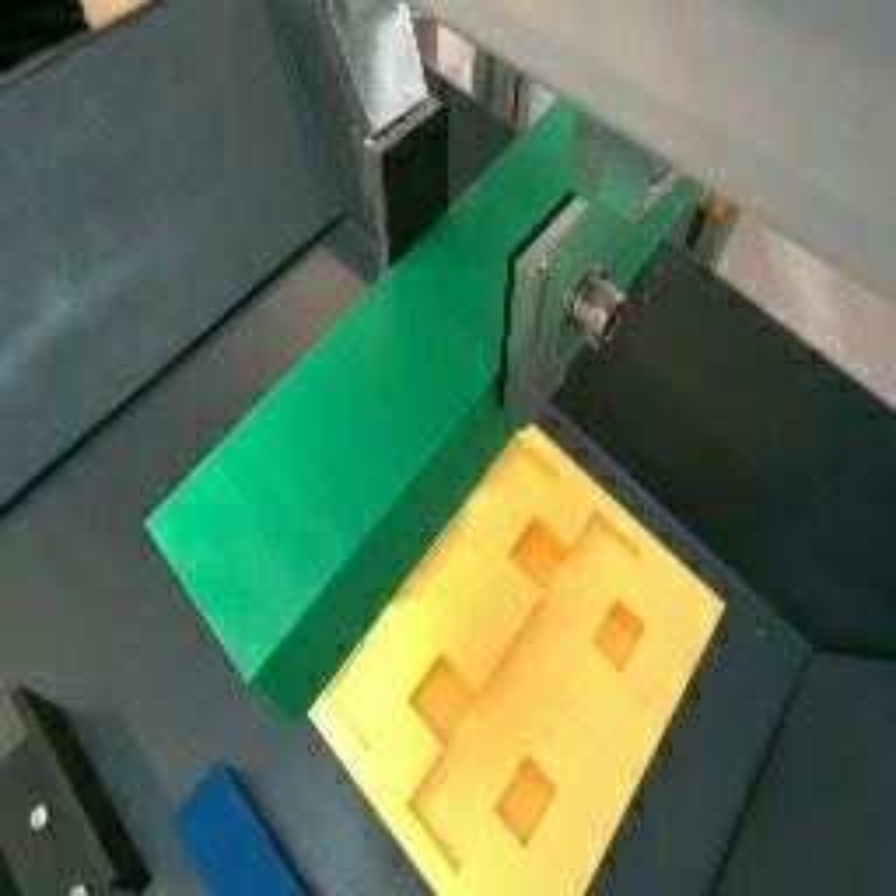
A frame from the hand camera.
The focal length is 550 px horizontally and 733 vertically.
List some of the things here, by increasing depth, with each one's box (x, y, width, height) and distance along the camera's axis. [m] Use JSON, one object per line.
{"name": "blue block", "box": [175, 766, 133, 130], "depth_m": 0.326}
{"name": "yellow board with slots", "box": [312, 427, 412, 469], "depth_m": 0.354}

